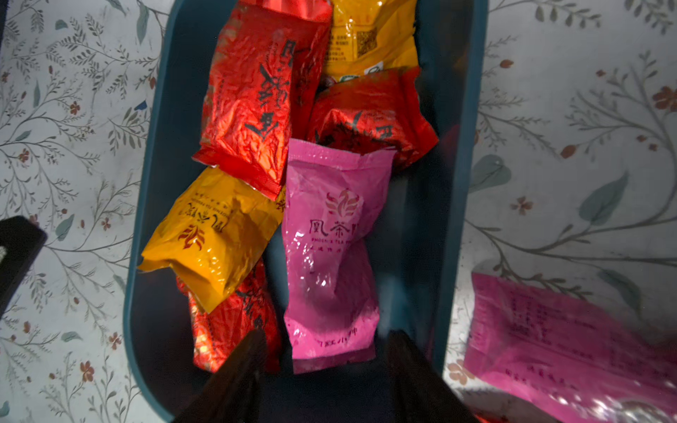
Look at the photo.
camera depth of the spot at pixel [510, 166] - 0.146m
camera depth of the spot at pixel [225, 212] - 0.129m
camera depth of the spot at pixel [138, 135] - 0.225m
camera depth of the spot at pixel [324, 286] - 0.117m
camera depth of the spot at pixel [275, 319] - 0.164m
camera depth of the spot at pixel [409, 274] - 0.151m
